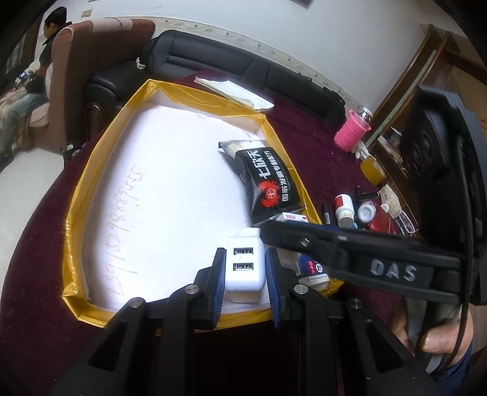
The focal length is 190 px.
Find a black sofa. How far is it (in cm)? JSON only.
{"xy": [243, 64], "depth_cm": 111.0}
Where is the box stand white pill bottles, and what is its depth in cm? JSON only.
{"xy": [344, 210], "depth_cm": 27.2}
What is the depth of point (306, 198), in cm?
21.0
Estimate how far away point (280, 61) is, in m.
1.245
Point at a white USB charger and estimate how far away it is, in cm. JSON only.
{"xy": [243, 265], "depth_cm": 9.8}
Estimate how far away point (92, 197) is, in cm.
12.6
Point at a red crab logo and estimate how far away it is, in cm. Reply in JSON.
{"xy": [270, 194], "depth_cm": 19.2}
